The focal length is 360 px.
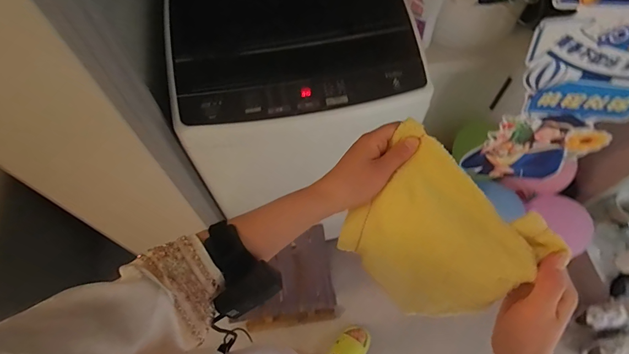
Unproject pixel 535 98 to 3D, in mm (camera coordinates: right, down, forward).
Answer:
(528, -186, 871)

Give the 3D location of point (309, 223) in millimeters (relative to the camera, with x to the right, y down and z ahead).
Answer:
(-6, 51, 399)

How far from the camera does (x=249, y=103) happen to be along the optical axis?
28.37 inches

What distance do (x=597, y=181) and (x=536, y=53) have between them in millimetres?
778

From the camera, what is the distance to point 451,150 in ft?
4.430

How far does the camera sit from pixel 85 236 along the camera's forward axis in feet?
3.384

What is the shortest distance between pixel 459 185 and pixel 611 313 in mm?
1348

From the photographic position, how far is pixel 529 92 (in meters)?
0.858

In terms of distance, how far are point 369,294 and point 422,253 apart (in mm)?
1118

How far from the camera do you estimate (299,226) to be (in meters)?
0.398

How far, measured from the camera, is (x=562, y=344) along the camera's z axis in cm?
136.3

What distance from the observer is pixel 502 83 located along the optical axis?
1.164m

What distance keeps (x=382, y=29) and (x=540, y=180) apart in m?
0.785

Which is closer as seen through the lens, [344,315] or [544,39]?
[544,39]

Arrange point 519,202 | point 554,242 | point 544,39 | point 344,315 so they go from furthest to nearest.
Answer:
point 344,315 > point 519,202 > point 544,39 > point 554,242

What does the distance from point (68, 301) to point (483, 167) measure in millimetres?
1154

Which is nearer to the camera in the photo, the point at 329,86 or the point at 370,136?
the point at 370,136

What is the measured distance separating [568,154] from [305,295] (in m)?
0.874

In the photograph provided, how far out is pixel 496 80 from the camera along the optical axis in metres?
1.156

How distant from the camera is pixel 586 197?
1.340 m

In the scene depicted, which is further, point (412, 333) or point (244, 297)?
point (412, 333)

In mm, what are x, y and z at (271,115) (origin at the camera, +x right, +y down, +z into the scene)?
(-84, -121, 717)

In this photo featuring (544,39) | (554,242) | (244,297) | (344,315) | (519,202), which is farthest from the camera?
(344,315)
